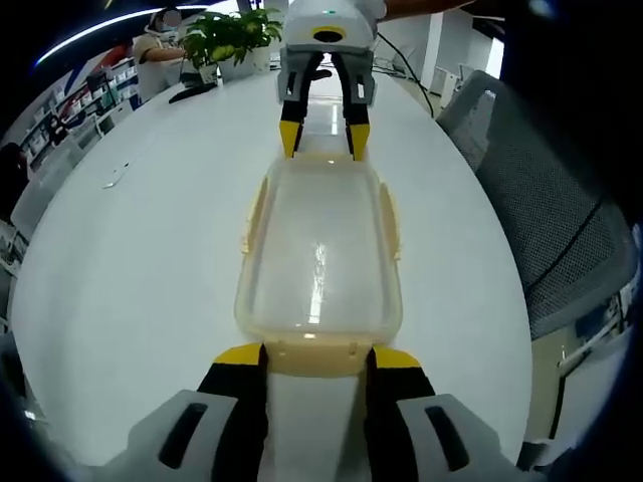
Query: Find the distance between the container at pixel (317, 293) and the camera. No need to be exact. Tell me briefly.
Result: 6 inches.
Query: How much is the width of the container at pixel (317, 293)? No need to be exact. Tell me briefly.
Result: About 5 inches, judging by the image.
